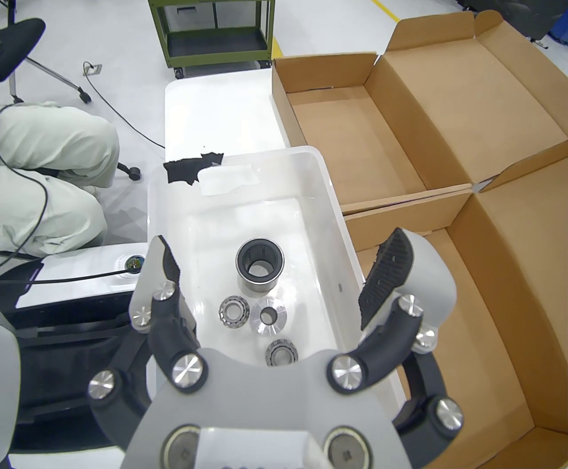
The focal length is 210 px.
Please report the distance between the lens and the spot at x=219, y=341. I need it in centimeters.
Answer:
25.3 cm
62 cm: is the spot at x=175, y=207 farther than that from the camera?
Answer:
No
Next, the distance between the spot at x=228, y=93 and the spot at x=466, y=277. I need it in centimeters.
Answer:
52.4 cm
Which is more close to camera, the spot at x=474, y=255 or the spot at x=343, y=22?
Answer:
The spot at x=474, y=255
